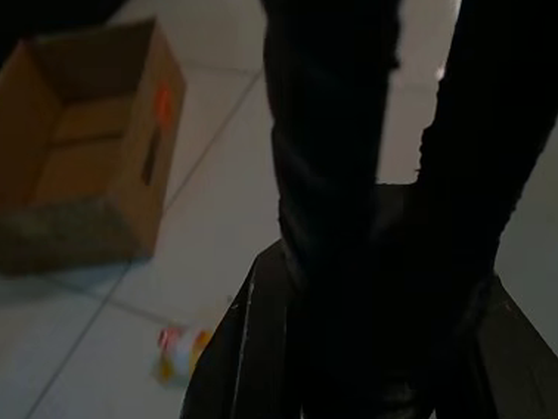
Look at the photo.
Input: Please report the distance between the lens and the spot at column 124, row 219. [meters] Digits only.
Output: 0.945
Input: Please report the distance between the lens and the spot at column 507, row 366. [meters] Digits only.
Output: 0.073
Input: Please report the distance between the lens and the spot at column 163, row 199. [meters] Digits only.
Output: 1.101
